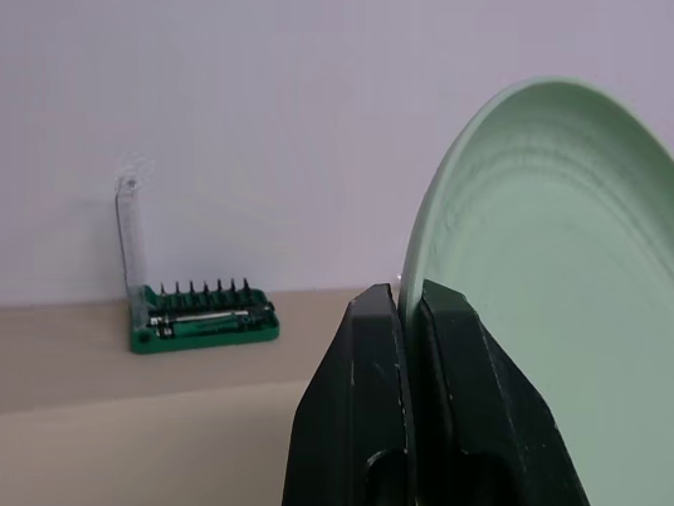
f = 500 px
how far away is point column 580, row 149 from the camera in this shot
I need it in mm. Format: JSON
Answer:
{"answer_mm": 171}
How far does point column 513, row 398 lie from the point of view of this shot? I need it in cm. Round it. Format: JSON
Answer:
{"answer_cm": 7}
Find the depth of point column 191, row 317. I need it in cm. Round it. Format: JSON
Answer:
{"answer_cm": 54}
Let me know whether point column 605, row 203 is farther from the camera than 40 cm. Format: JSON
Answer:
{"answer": false}
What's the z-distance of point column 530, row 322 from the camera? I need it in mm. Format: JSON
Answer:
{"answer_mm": 141}
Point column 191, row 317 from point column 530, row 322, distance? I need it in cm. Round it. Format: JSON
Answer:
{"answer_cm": 46}
